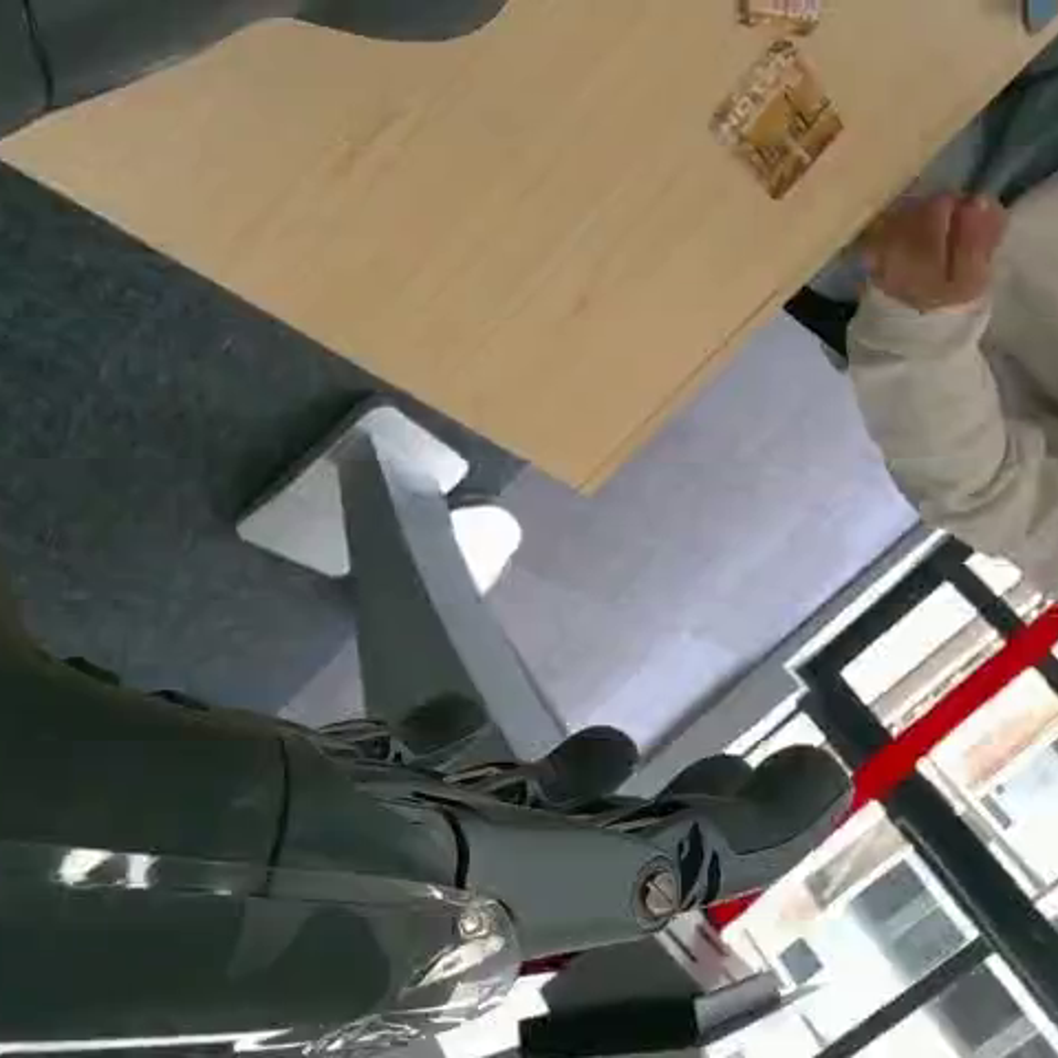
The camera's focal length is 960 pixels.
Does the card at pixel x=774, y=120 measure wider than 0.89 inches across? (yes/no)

yes

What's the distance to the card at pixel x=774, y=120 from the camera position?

The range from the camera to the card at pixel x=774, y=120 is 0.498 meters.

